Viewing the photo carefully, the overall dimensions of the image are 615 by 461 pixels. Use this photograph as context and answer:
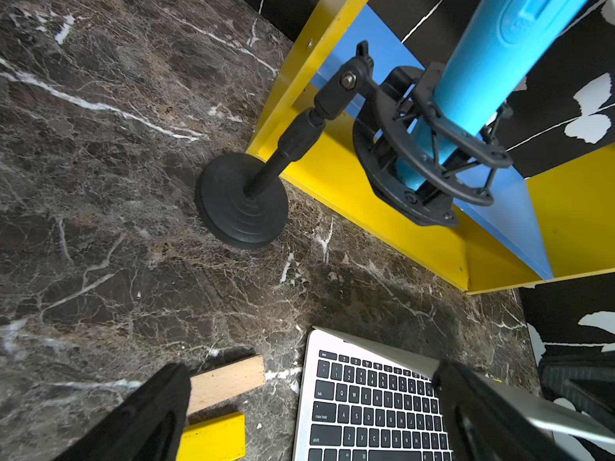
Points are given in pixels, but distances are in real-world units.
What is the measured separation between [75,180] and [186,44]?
0.219 meters

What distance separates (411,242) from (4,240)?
1.594ft

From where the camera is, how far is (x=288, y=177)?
0.359 meters

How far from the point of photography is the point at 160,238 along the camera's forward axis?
0.252m

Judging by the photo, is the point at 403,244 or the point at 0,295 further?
the point at 403,244

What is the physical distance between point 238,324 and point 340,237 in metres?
0.183

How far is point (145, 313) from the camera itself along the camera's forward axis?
228 mm

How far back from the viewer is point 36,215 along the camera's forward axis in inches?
8.20

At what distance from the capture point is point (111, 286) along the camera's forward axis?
22.1 cm

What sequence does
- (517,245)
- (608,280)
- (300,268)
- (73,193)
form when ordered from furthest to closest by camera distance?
(608,280) → (517,245) → (300,268) → (73,193)

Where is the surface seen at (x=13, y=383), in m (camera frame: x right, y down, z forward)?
(-0.190, 0.093, 0.178)

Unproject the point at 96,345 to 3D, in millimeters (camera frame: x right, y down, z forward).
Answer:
(-159, 81, 205)

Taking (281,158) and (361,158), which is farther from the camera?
(281,158)

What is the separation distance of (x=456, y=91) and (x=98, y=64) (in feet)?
1.088

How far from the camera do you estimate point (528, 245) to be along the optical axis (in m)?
0.415

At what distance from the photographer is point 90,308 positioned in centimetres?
21.0

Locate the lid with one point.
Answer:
[392,352]

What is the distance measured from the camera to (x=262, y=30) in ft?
1.418
